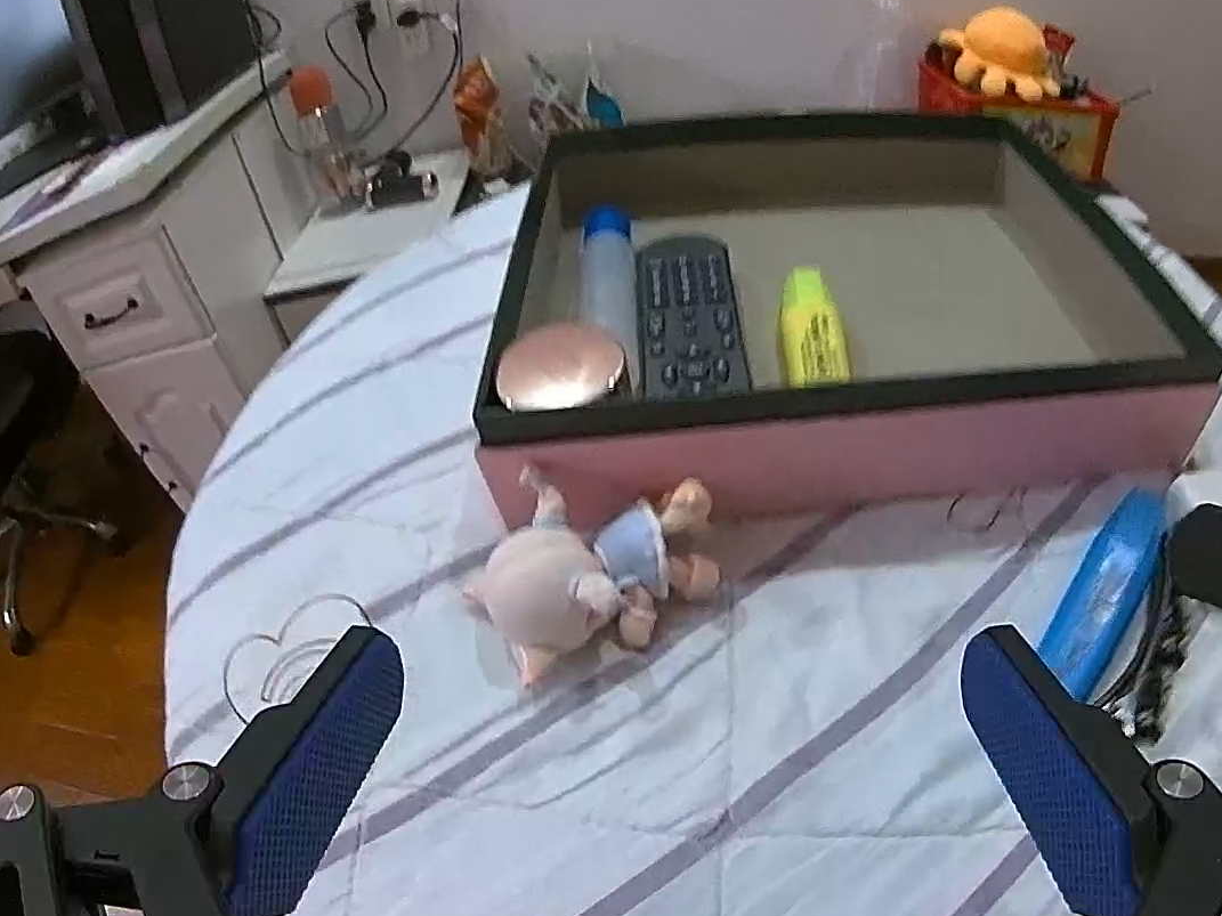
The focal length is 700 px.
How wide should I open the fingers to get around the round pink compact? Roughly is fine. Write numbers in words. Four centimetres
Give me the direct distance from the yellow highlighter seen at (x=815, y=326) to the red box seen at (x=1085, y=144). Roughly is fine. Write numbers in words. One hundred eight centimetres
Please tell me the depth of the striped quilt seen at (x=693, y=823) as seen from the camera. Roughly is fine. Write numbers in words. Seventeen centimetres
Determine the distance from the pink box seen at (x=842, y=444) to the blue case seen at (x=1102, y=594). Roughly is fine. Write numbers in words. Ten centimetres
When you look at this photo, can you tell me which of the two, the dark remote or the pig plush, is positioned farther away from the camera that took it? The dark remote
